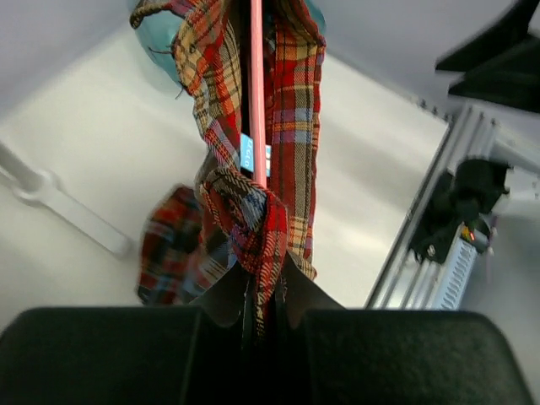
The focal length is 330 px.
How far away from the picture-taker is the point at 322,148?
0.654 m

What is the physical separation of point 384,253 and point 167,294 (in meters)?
0.369

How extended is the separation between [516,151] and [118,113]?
846 mm

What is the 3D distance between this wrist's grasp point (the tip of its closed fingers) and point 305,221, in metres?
0.038

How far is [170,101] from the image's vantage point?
64.5 cm

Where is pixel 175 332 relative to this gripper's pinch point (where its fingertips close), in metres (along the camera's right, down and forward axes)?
(-0.008, -0.007, -0.117)

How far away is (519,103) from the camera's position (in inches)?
11.57

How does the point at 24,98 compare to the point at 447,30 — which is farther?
the point at 447,30

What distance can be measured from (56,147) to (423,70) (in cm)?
78.1

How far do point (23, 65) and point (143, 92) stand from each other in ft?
0.669

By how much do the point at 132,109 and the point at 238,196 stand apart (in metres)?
0.604

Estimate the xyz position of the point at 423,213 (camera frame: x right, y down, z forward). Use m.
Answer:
(0.289, 0.014, 0.619)

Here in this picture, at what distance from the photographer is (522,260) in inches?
24.38

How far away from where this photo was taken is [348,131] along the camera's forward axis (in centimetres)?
68.3

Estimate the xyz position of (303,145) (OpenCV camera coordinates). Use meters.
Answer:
(0.017, -0.033, 0.179)

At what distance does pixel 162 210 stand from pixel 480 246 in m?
0.583

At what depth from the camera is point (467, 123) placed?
2.426 feet

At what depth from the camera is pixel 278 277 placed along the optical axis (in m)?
0.097

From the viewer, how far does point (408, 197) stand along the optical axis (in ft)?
2.091

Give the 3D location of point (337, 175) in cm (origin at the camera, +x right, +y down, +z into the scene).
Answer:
(12.8, -5.7, 63.3)

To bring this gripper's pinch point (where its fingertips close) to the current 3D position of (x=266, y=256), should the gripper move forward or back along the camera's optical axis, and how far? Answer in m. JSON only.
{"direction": "back", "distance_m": 0.049}

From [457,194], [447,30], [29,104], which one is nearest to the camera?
[457,194]

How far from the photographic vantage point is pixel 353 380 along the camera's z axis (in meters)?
0.030

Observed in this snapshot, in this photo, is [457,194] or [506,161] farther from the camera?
[506,161]

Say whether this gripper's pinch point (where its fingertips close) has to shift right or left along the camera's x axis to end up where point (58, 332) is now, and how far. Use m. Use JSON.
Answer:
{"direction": "left", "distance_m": 0.019}

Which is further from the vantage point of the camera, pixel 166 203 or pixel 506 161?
pixel 506 161

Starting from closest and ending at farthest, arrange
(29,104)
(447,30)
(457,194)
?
(457,194)
(29,104)
(447,30)
